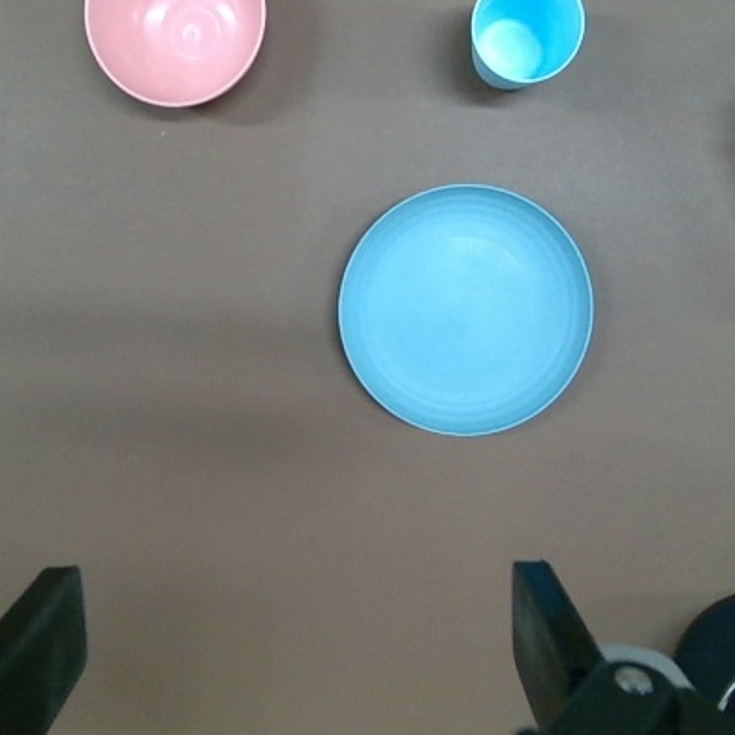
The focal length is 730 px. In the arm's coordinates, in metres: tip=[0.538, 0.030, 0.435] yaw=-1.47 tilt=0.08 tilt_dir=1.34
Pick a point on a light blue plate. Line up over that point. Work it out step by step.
Light blue plate: pixel (469, 311)
Going straight down, the gripper lands at: (372, 333)
Error right in the image ≈ 0.078 m
Error up in the image ≈ 0.016 m
Image right, in the arm's axes = (cos(yaw), sin(yaw)) = (cos(-1.47), sin(-1.47)) = (0.101, -0.995)
Image up, in the arm's axes = (-sin(yaw), cos(yaw)) = (0.995, 0.101)
Move = error right · image right + error up · image up = 0.078 · (0.101, -0.995) + 0.016 · (0.995, 0.101) = (0.024, -0.076) m
New position = tip + move = (0.538, 0.030) + (0.024, -0.076) = (0.562, -0.046) m
Distance to move = √(0.024² + (-0.076)²) = 0.080 m
Already lined up (within 0.02 m)? 0.080 ≥ 0.02, so no
